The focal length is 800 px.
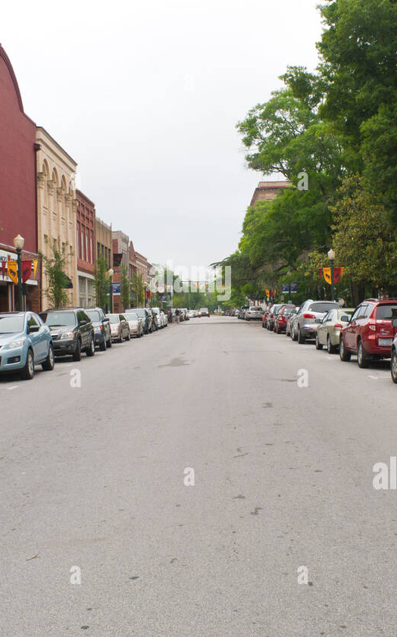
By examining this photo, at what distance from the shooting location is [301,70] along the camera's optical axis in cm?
3348

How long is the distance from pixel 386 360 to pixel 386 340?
7.80 ft

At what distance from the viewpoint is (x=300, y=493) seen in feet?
21.2

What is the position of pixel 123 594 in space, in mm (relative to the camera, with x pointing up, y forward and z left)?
(-1487, 4306, 403)

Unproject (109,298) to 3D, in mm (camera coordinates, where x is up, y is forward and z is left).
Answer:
(1801, 70354, 7856)

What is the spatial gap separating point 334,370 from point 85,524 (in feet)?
44.8

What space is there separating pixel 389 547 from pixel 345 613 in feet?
3.94

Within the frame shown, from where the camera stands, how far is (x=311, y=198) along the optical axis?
5033 centimetres

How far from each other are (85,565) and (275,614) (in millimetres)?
1339

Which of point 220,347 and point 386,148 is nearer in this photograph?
point 386,148

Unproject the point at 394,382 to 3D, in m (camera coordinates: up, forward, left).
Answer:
(-1.23, 15.45, -3.78)

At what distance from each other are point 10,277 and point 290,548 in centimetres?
2858

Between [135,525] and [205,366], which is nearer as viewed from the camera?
[135,525]

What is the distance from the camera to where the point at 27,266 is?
3267 centimetres

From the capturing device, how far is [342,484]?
6.78 meters

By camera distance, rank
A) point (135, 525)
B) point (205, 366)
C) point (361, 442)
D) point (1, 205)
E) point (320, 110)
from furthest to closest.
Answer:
1. point (1, 205)
2. point (320, 110)
3. point (205, 366)
4. point (361, 442)
5. point (135, 525)

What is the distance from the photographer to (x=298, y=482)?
685 centimetres

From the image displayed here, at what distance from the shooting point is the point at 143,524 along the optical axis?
5653mm

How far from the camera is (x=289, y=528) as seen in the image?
5504 millimetres

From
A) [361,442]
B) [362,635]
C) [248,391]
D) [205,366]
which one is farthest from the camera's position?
[205,366]

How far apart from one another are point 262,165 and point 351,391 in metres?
40.2

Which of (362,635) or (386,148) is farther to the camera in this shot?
(386,148)

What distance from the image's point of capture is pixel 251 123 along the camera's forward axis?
54.0m
